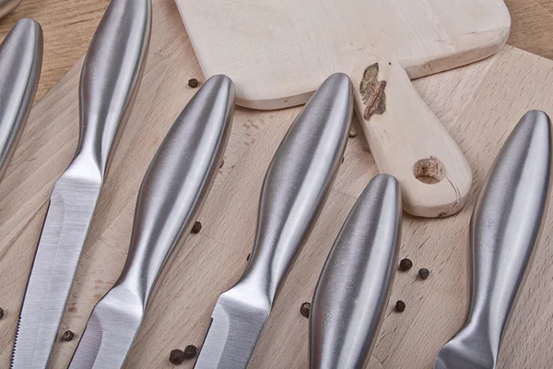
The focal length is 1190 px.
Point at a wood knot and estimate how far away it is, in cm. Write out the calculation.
Pixel: (372, 92)
Edges: (371, 65), (373, 114)
Size in the image = √((373 − 371)² + (114 − 65)²) = 49 px
Physical size ≈ 2.7 cm
Distance from the camera = focal length × physical size ÷ size in the image = 1190 × 2.7 ÷ 49 = 65.6 cm
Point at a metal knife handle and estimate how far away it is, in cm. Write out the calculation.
Pixel: (177, 184)
Edges: (131, 290), (225, 76)
Size in the image = √((225 − 131)² + (290 − 76)²) = 234 px
Physical size ≈ 11.5 cm
Distance from the camera = focal length × physical size ÷ size in the image = 1190 × 11.5 ÷ 234 = 58.5 cm
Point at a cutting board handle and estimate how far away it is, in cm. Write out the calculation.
Pixel: (410, 140)
Edges: (364, 65), (454, 212)
Size in the image = √((454 − 364)² + (212 − 65)²) = 172 px
Physical size ≈ 9.0 cm
Distance from the camera = focal length × physical size ÷ size in the image = 1190 × 9.0 ÷ 172 = 62.3 cm
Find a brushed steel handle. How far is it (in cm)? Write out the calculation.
Pixel: (299, 183)
Edges: (256, 290), (341, 74)
Size in the image = √((341 − 256)² + (290 − 74)²) = 232 px
Physical size ≈ 11.4 cm
Distance from the camera = focal length × physical size ÷ size in the image = 1190 × 11.4 ÷ 232 = 58.5 cm
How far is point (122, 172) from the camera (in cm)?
62.7
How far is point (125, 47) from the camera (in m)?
0.641
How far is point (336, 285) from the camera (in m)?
0.545
